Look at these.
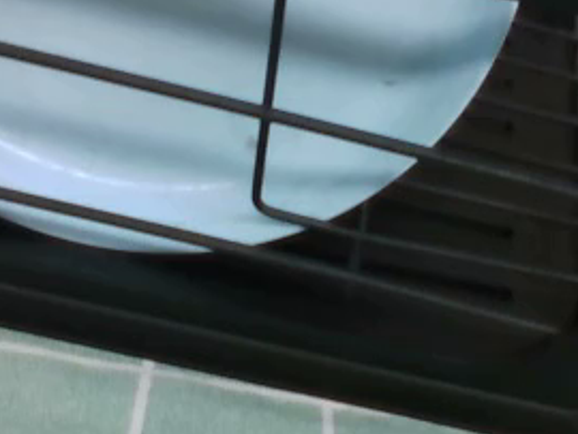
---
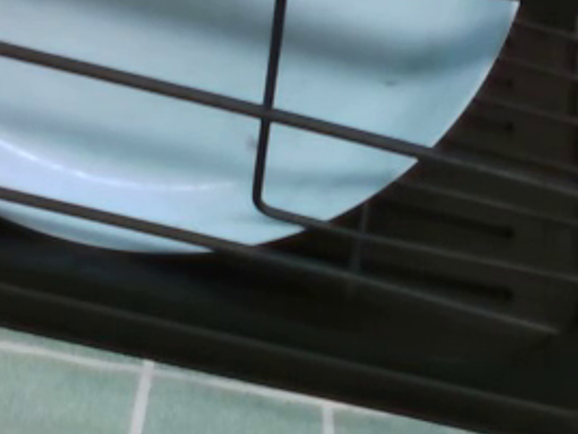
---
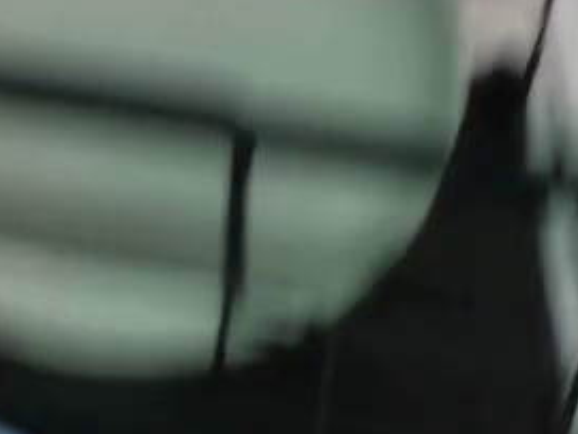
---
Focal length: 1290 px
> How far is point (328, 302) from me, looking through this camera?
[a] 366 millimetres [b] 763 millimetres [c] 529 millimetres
[a]
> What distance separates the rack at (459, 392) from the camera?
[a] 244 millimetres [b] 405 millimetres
[b]
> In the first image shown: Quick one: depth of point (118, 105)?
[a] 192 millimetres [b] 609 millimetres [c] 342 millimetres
[c]
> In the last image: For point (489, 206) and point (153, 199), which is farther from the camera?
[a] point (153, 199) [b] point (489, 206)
[b]
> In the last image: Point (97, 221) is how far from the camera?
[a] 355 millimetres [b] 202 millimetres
[a]
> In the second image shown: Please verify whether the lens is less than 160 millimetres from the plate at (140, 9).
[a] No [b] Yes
[a]
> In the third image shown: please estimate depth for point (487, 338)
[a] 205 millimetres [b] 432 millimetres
[b]
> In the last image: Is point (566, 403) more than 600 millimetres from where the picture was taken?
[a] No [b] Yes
[a]
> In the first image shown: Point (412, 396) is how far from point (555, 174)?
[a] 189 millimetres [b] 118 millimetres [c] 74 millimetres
[b]
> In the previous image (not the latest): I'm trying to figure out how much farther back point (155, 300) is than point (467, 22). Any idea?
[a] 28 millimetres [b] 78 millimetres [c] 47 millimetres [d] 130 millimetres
[c]
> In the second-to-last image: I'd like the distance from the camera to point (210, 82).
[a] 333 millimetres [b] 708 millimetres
[a]
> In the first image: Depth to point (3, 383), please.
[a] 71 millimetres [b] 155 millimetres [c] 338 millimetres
[c]
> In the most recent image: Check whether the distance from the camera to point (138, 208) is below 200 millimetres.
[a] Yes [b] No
[b]
